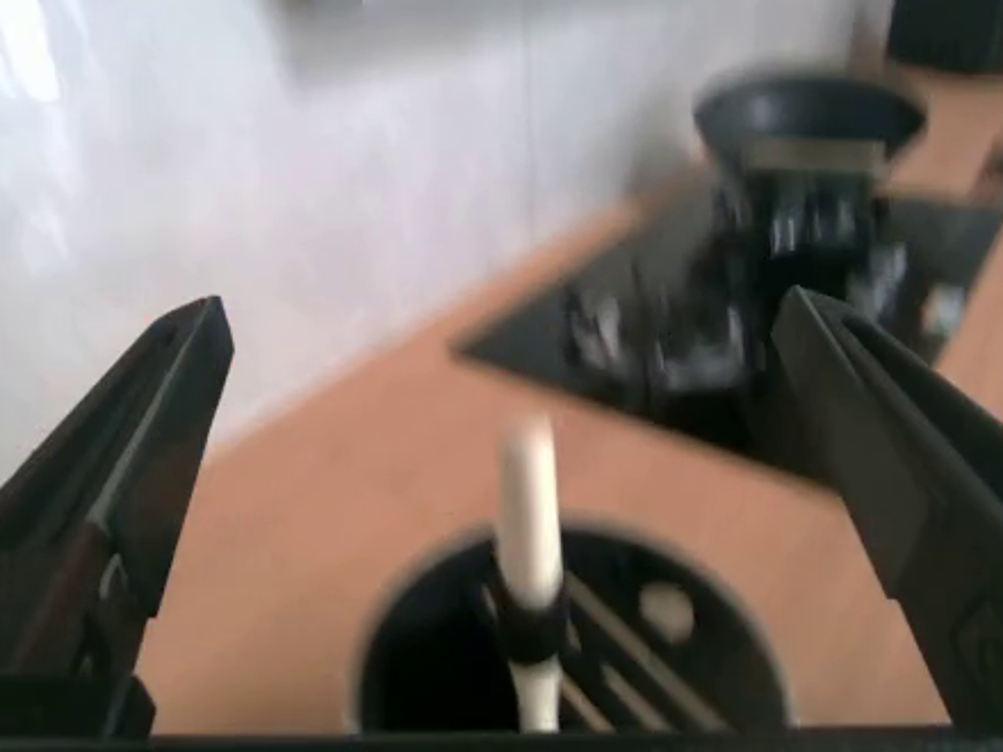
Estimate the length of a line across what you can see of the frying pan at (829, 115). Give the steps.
Real size: about 27.6 cm
Opposite edges: (699, 127), (921, 108)
Apparent size = sqrt((921 - 699)^2 + (127 - 108)^2) = 223 px
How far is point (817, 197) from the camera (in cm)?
87.0
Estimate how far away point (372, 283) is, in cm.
87.0
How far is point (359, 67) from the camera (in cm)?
75.6
